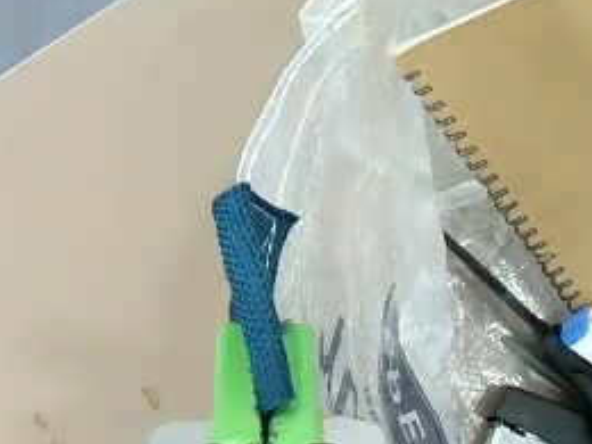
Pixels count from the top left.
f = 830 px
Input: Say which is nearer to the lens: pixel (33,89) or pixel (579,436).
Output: Pixel (579,436), it seems.
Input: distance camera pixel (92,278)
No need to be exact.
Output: About 40 centimeters from the camera.
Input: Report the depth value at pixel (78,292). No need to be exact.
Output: About 40 centimeters from the camera.
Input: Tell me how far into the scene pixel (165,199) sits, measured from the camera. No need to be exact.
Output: Its depth is about 41 centimeters.
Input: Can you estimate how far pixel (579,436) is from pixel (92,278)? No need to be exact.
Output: That's roughly 24 centimeters.
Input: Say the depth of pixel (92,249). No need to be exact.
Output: It's 41 centimeters away.
